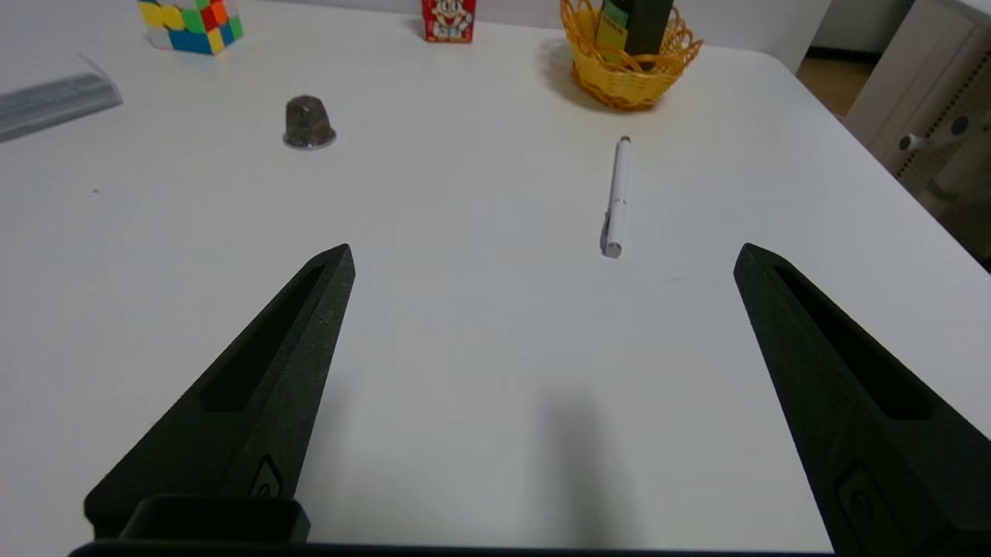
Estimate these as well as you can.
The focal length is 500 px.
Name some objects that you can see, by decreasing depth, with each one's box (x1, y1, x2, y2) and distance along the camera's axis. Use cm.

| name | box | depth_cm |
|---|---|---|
| yellow wicker basket | [561, 0, 702, 111] | 39.6 |
| brown coffee capsule | [283, 95, 337, 150] | 33.6 |
| white pen | [605, 136, 631, 258] | 31.2 |

